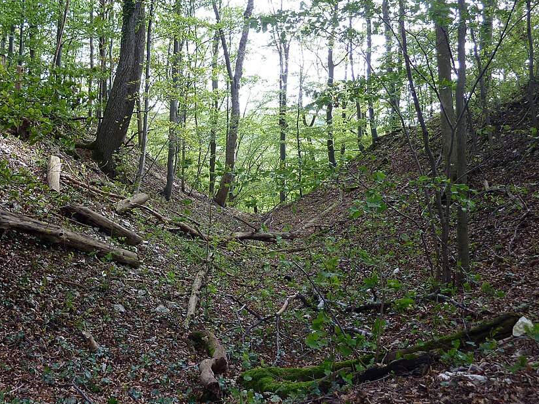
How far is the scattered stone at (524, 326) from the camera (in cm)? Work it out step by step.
Opposite edges: (513, 327), (533, 327)
Physical span ~ 18.5 cm
Span in pixels = 533 - 513 = 20 px
Focal length ~ 410 px
Distance = focal length * physical span / span in pixels = 410 * 18.5 / 20 = 379.2 cm
